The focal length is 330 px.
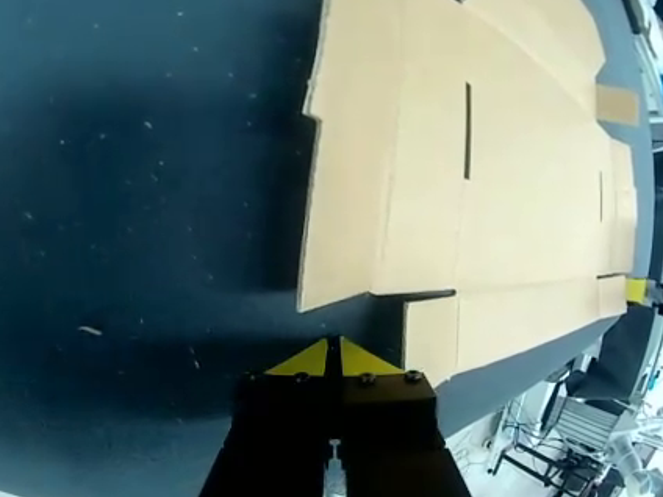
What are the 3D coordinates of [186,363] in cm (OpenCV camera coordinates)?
(-4.3, 3.5, 8.7)

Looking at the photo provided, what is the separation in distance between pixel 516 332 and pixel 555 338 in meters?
0.060

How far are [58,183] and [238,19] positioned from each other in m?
0.071

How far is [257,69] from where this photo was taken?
8.5 centimetres

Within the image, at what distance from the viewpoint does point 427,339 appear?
11.7cm

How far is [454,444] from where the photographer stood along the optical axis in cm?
138.4

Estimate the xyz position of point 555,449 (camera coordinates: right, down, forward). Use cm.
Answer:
(140.0, 130.4, 142.3)

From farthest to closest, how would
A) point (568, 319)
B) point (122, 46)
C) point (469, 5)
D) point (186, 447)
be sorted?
point (568, 319) → point (469, 5) → point (186, 447) → point (122, 46)

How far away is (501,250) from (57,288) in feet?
0.574

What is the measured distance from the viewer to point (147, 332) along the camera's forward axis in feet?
0.265

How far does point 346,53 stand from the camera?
0.076 metres

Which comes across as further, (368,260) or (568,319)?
(568,319)

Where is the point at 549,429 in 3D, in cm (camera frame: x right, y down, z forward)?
(113.3, 97.5, 125.4)

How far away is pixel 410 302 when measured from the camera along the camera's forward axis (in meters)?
0.110

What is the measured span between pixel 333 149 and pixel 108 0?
8.6cm

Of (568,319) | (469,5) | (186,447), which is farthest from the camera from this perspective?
(568,319)

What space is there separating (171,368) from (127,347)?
0.047 ft

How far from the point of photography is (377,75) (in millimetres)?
92

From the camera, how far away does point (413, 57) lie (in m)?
0.108

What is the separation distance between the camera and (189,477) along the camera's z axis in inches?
3.54

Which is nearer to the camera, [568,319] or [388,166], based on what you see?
[388,166]

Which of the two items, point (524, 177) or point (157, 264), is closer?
point (157, 264)

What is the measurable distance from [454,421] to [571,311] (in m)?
0.126
